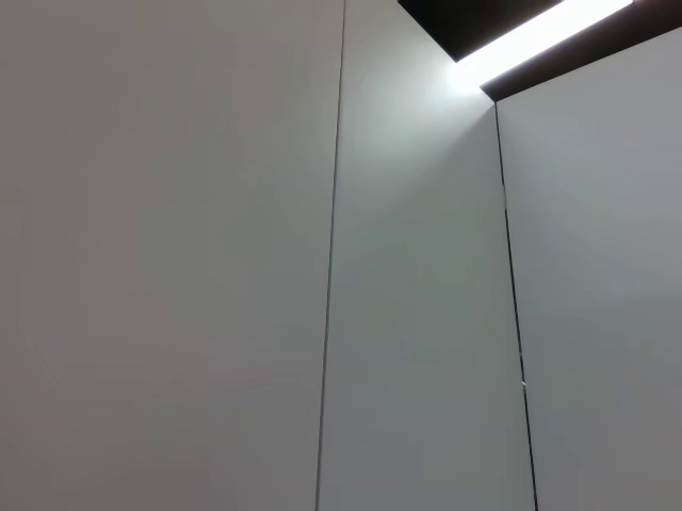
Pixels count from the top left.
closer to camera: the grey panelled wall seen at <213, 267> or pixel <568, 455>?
grey panelled wall seen at <213, 267>
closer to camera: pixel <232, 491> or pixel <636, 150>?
pixel <232, 491>
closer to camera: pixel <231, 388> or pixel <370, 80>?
pixel <231, 388>
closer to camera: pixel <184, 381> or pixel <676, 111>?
pixel <184, 381>
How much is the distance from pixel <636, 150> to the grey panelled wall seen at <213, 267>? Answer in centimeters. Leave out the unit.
71.4
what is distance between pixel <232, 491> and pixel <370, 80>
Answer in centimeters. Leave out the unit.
52.9
